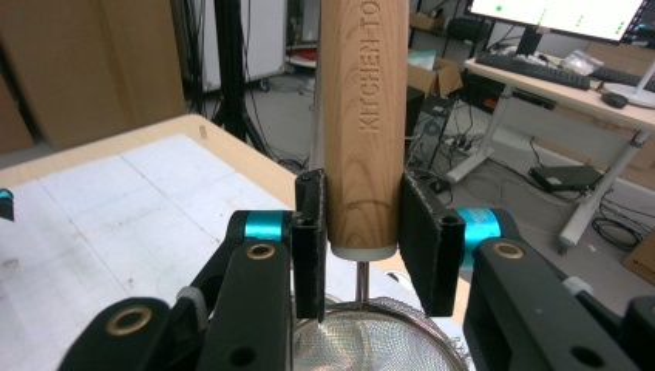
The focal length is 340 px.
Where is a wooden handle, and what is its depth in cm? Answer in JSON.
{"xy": [362, 44], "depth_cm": 9.4}
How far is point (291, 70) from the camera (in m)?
2.816
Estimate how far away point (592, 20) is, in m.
1.293
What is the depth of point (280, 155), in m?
1.827
